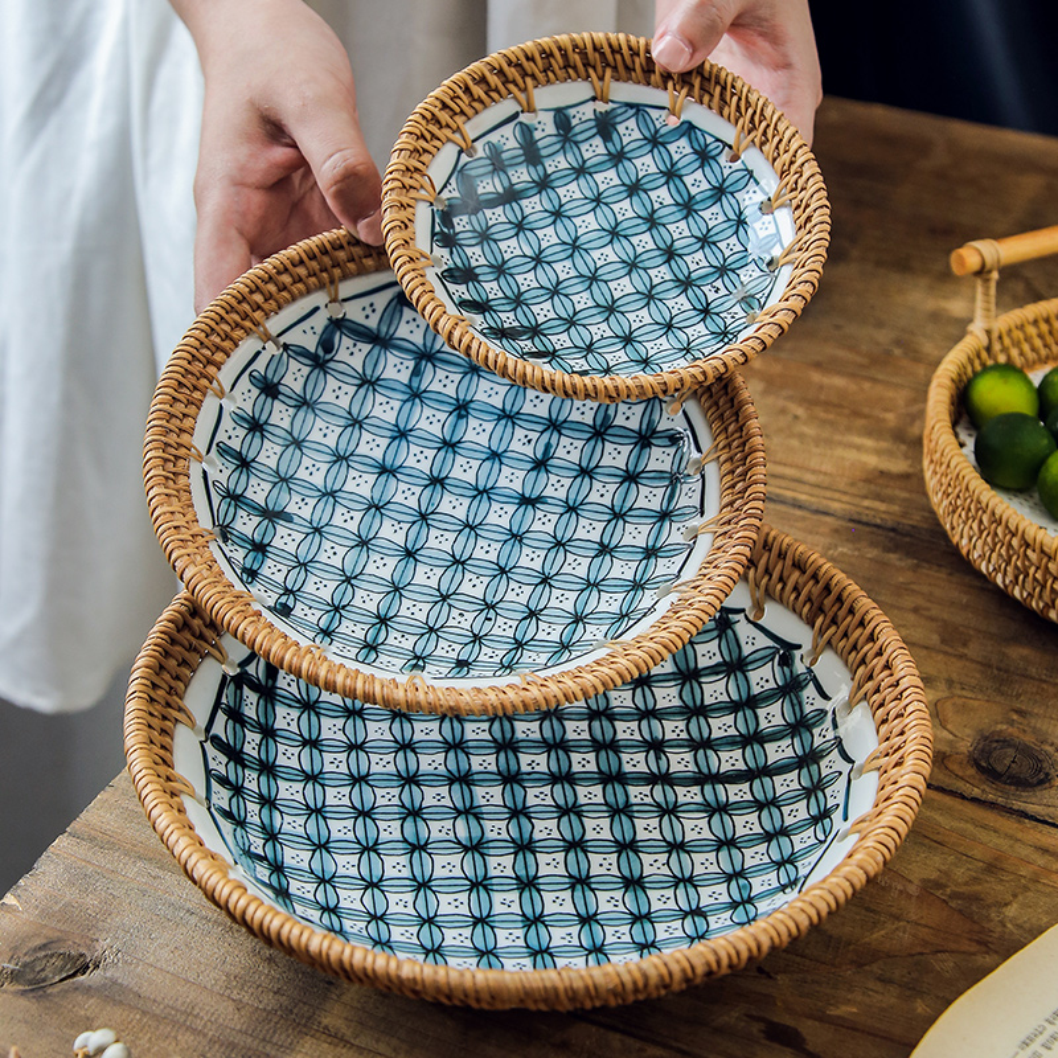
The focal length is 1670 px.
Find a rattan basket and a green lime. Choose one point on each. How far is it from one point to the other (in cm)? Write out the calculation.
Rattan basket: pixel (614, 807), depth ≈ 59.3 cm
Green lime: pixel (1000, 393), depth ≈ 70.6 cm
Offset across the image ≈ 23.0 cm
Depth offset = 70.6 − 59.3 = 11.3 cm
Distance = √(offset across the image² + depth offset²) = √(23.0² + 11.3²) = 25.6 cm
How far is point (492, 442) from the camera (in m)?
0.654
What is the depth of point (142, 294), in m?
0.946
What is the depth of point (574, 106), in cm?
63.2
